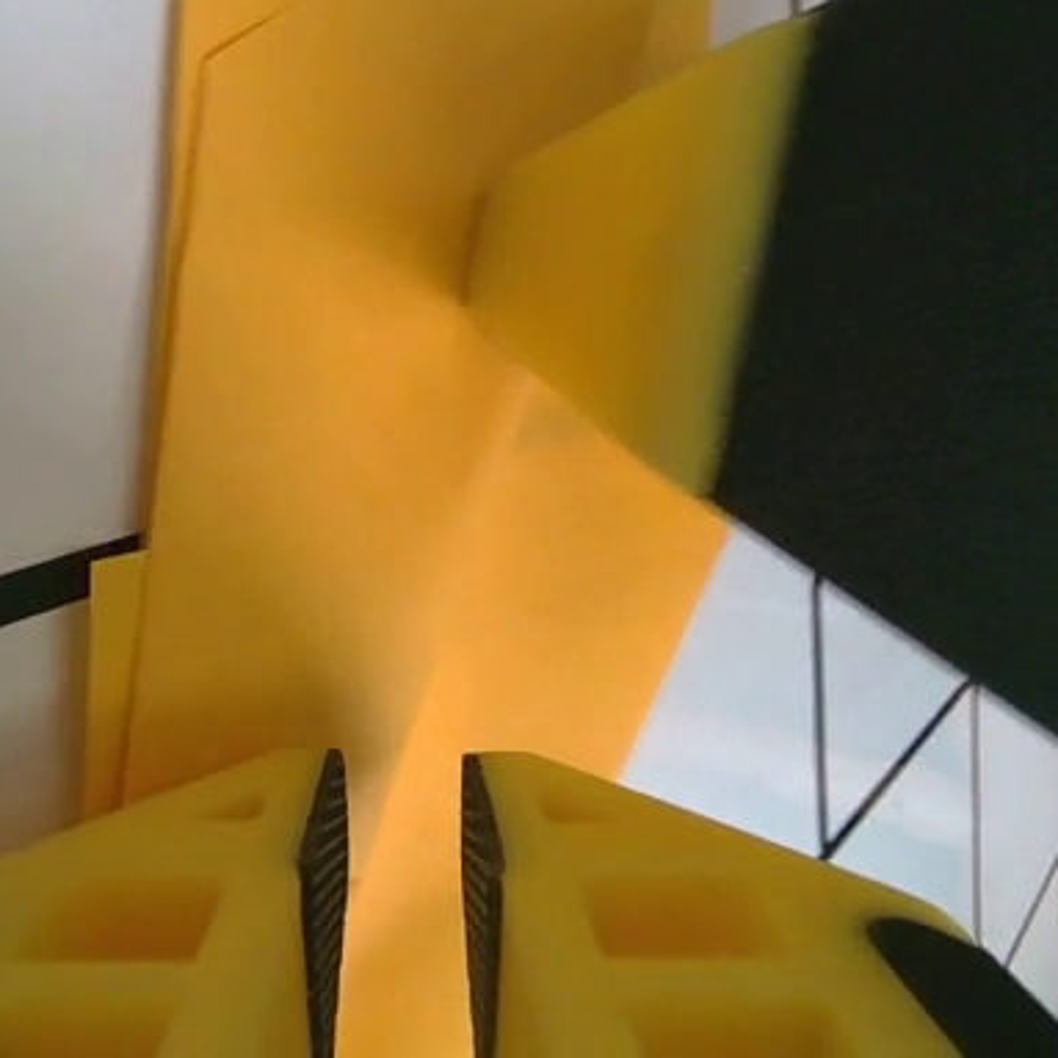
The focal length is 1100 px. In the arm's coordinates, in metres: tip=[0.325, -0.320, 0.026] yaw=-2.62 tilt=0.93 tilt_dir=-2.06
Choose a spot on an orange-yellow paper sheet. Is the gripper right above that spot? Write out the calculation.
Orange-yellow paper sheet: pixel (410, 567)
Spot straight below the gripper: (286, 759)
Offset right in the picture ≈ 0.016 m
Offset up in the picture ≈ 0.016 m
Picture right, in the arm's axes = (cos(yaw), sin(yaw)) = (cos(-2.62), sin(-2.62)) = (-0.867, -0.498)
Picture up, in the arm's axes = (-sin(yaw), cos(yaw)) = (0.498, -0.867)
Move = offset right * picture right + offset up * picture up = 0.016 * (-0.867, -0.498) + 0.016 * (0.498, -0.867) = (-0.006, -0.022) m
Goal = tip + move = (0.325, -0.320) + (-0.006, -0.022) = (0.319, -0.342) m
Distance to move = sqrt((-0.006)^2 + (-0.022)^2) = 0.023 m
Lined up (within 0.02 m)? 0.023 >= 0.02, so no
